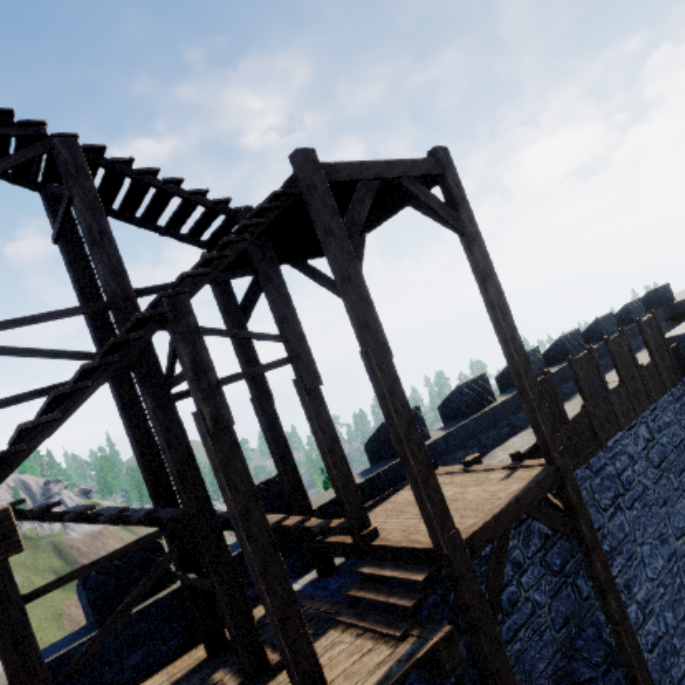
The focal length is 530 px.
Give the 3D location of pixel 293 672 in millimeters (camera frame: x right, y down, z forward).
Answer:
(-522, 3788, 6224)

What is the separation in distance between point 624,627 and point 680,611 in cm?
465

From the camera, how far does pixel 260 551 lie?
20.8 feet

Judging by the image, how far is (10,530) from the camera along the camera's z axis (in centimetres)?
407

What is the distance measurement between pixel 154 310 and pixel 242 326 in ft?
14.6

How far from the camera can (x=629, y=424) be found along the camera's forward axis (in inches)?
498

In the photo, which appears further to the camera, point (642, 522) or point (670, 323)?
point (670, 323)

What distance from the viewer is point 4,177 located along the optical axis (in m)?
8.95

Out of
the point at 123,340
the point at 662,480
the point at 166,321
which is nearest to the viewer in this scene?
the point at 123,340

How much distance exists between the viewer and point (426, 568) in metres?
7.57

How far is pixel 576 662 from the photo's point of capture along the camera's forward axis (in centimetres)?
944

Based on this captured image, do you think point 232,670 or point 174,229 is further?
point 174,229

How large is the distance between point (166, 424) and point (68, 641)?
4.43 metres

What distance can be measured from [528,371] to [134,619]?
7888 millimetres

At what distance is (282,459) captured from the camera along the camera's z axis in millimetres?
10484

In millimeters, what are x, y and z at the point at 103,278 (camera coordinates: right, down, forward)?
(-3299, -901, 7828)

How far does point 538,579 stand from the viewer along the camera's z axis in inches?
380

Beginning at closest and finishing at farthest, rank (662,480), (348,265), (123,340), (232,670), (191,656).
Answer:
(123,340), (348,265), (232,670), (191,656), (662,480)

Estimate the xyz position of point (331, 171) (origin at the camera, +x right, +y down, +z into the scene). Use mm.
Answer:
(-117, -2529, 7831)

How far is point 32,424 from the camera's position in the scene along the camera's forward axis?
543 cm

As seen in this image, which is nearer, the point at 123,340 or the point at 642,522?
the point at 123,340

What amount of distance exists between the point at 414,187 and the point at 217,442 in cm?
520

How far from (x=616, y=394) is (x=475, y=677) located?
7.70 m
